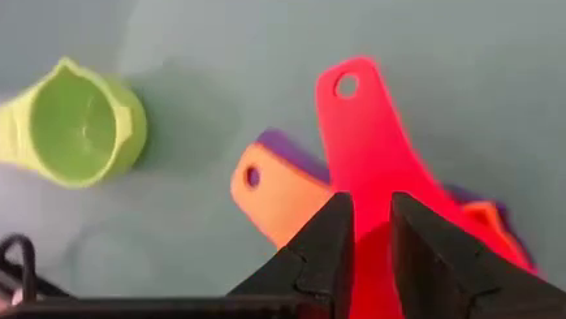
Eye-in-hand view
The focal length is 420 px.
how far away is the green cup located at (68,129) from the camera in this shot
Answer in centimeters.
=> Approximately 26.7 centimeters.
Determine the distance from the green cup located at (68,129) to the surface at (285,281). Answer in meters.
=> Roughly 0.243 meters.
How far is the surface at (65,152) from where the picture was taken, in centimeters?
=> It's roughly 26.4 centimeters from the lens.
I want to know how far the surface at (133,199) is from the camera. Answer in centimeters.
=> 27.3 centimeters, roughly.
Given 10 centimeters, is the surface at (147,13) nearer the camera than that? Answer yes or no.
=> No
